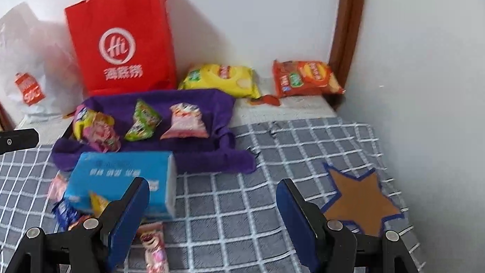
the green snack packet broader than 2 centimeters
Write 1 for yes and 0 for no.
1
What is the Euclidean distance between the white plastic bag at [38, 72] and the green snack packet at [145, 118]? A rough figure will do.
31 centimeters
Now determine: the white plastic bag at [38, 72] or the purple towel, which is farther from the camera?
the white plastic bag
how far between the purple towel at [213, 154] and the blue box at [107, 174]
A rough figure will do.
16 centimeters
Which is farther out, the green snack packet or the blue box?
the green snack packet
